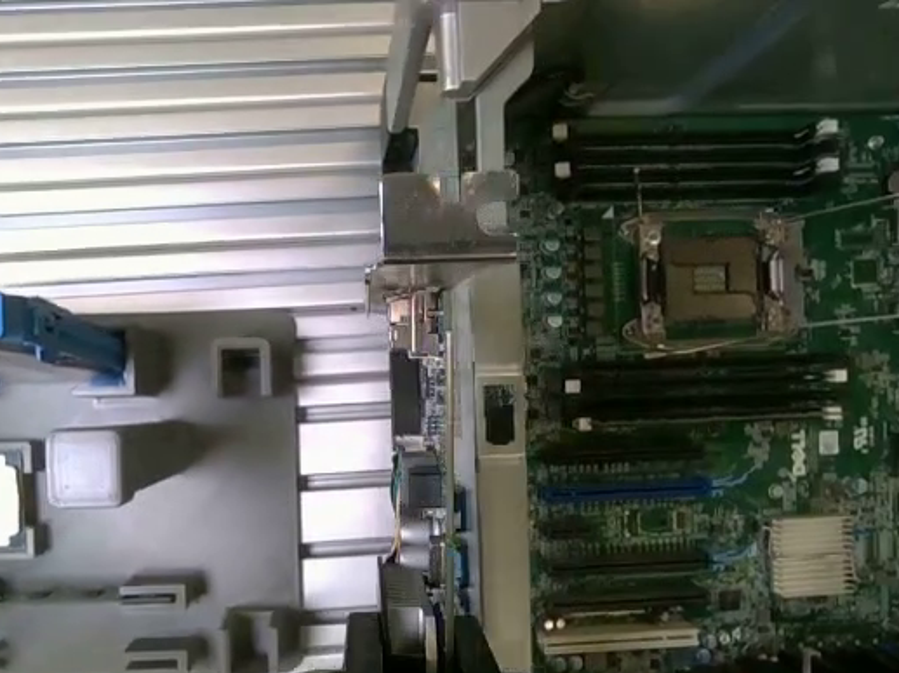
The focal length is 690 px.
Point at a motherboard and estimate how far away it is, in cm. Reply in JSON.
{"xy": [720, 268], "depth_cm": 37.9}
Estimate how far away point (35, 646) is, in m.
0.38
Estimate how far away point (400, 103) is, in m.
0.31
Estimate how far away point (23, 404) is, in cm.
38.5
